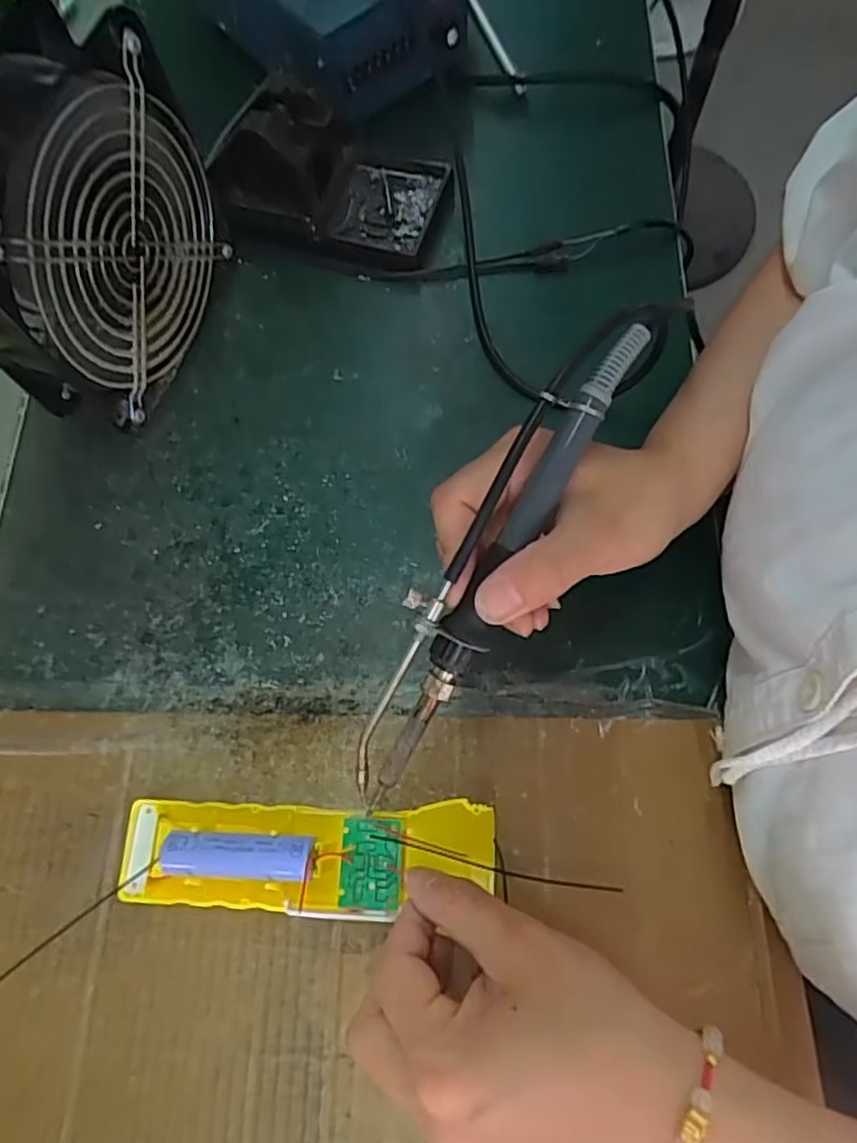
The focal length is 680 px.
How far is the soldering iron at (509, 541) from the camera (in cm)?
26.2
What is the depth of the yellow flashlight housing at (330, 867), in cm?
28.4
